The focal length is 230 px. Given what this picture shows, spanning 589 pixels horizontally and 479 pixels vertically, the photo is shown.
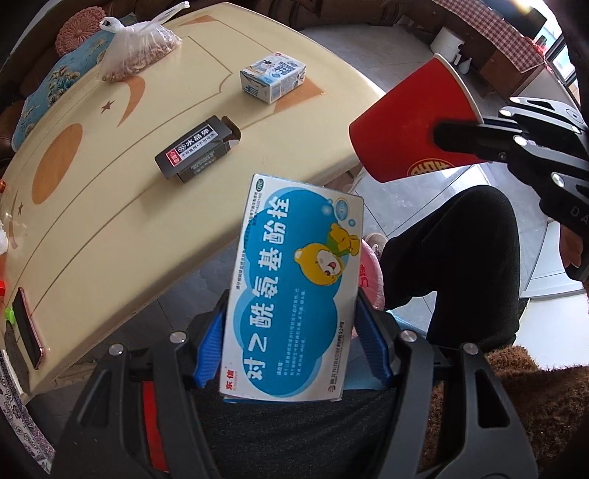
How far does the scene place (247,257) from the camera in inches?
3.89

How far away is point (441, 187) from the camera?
836mm

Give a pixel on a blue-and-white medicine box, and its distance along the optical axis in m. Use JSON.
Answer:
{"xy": [295, 290], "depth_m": 0.099}

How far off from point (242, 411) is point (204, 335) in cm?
23.4

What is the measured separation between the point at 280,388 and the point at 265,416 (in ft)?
0.70

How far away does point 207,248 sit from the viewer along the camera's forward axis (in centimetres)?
25.3

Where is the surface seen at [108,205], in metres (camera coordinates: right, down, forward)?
(-0.274, -0.046, 0.246)

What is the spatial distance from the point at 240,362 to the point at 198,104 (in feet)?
1.19

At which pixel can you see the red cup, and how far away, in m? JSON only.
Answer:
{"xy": [413, 121], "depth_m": 0.101}

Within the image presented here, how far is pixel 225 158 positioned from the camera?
0.27 metres

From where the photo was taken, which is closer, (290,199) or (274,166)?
(290,199)

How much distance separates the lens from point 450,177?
2.811ft

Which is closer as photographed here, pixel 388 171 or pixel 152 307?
pixel 388 171

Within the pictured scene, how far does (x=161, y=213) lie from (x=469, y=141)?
1.016 feet

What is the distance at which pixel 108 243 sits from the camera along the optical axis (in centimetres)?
23.5

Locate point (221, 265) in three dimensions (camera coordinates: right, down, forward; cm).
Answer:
(-23.6, 9.0, 69.8)

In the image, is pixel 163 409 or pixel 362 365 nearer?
pixel 163 409

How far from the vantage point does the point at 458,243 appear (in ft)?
1.13

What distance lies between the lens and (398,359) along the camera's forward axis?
0.218 ft
